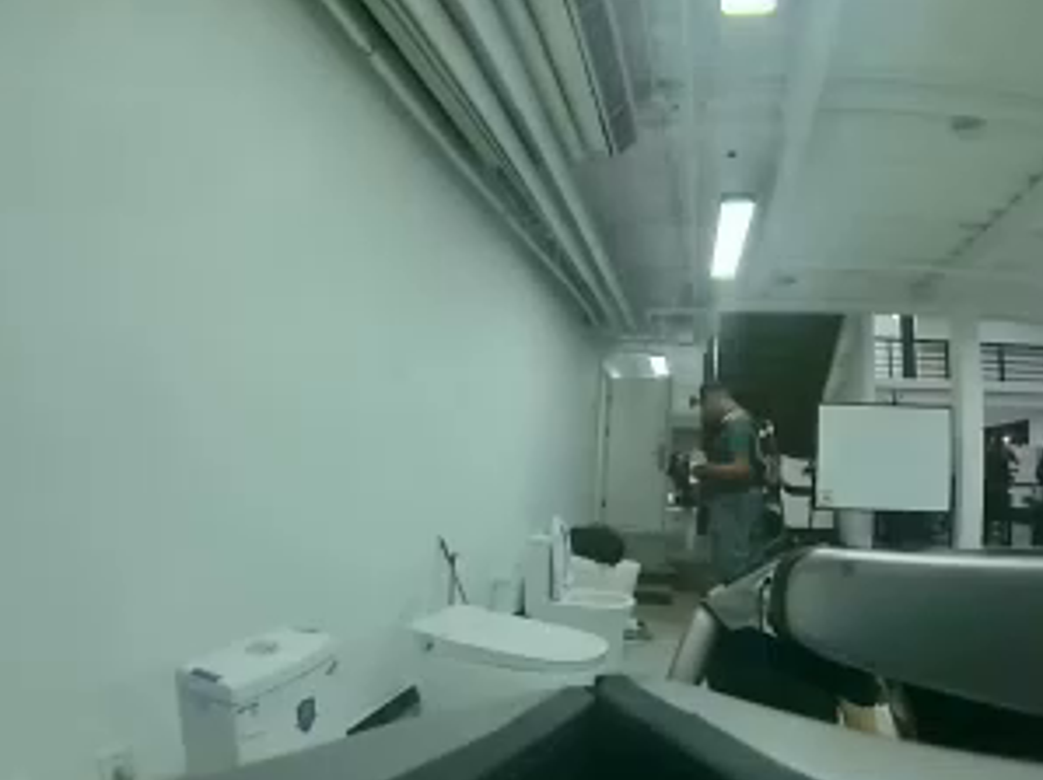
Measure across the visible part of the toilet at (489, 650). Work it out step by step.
True span ~ 53.4 cm
Edge pixels: (421, 663), (586, 633)
Span in the image = sqrt((586 - 421)**2 + (663 - 633)**2) = 168 px
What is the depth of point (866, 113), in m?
1.90
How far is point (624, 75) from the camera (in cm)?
161.5
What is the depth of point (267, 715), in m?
0.76
